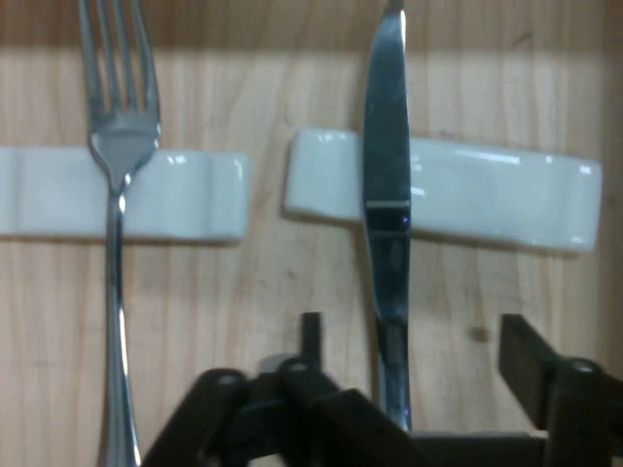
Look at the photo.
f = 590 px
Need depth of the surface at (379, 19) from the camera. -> About 23.5 cm
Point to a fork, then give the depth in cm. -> (118, 146), 23.1 cm
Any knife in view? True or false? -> True
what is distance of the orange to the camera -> Orange not found
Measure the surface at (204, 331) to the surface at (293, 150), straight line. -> About 8.0 cm
